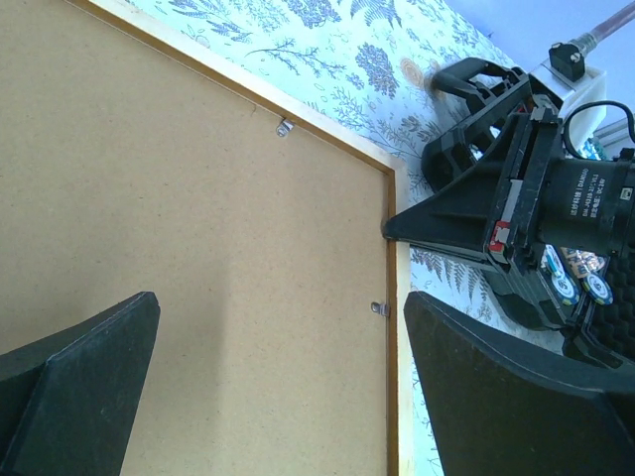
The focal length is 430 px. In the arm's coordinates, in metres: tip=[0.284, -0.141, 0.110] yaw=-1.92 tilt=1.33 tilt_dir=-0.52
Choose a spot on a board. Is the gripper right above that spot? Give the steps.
Board: at (87, 178)
Where the gripper would land: (183, 335)
Error right in the picture ≈ -0.059 m
Error up in the picture ≈ 0.073 m
Picture right, in the arm's axes = (cos(yaw), sin(yaw)) = (cos(-1.92), sin(-1.92)) = (-0.342, -0.940)
Picture up, in the arm's axes = (-sin(yaw), cos(yaw)) = (0.940, -0.342)
Move = error right × picture right + error up × picture up = -0.059 × (-0.342, -0.940) + 0.073 × (0.940, -0.342) = (0.089, 0.030) m
New position = tip + move = (0.284, -0.141) + (0.089, 0.030) = (0.373, -0.111) m
Distance to move = √(0.089² + 0.030²) = 0.094 m
Lined up (within 0.02 m)? 0.094 ≥ 0.02, so no
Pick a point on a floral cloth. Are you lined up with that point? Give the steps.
Floral cloth: at (347, 54)
Where the gripper would land: (183, 335)
Error right in the picture ≈ 0.134 m
Error up in the picture ≈ 0.279 m
Picture right, in the arm's axes = (cos(yaw), sin(yaw)) = (cos(-1.92), sin(-1.92)) = (-0.342, -0.940)
Picture up, in the arm's axes = (-sin(yaw), cos(yaw)) = (0.940, -0.342)
Move = error right × picture right + error up × picture up = 0.134 × (-0.342, -0.940) + 0.279 × (0.940, -0.342) = (0.216, -0.221) m
New position = tip + move = (0.284, -0.141) + (0.216, -0.221) = (0.500, -0.362) m
Distance to move = √(0.216² + (-0.221)²) = 0.309 m
Lined up (within 0.02 m)? 0.309 ≥ 0.02, so no
